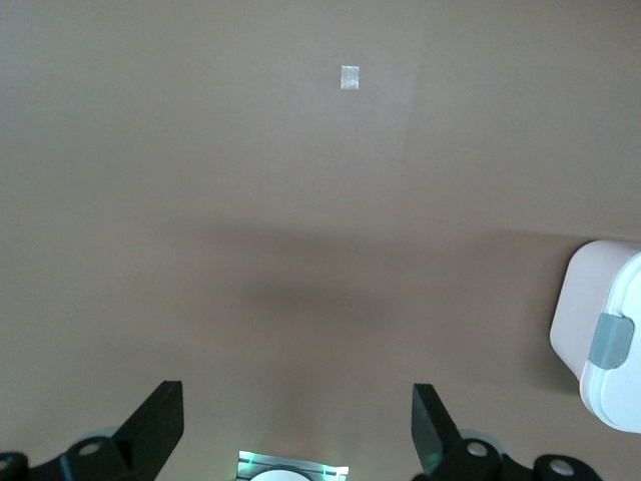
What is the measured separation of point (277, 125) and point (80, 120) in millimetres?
283

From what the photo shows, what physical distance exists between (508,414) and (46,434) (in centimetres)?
80.9

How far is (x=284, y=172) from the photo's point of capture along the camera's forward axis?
0.56 meters

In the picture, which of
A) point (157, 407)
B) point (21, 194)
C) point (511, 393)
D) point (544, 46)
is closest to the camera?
point (157, 407)

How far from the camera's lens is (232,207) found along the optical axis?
0.57 m

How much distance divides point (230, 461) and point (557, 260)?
0.64 metres

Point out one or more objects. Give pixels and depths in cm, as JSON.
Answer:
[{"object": "box", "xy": [603, 336], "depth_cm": 44.7}]

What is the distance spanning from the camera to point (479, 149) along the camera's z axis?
21.29 inches

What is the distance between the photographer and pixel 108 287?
61.2 centimetres

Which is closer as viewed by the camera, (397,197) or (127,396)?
(397,197)

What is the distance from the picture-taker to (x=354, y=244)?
22.88 inches

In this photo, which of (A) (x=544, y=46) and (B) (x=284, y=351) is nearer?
(A) (x=544, y=46)

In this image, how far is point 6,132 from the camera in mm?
556

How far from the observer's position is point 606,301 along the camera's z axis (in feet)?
1.49

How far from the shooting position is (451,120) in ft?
1.75

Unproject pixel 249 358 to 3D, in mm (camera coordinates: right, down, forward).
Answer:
(-121, 186, 636)

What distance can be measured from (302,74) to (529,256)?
420 mm

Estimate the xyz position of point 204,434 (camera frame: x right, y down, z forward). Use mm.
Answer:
(-209, 333, 677)
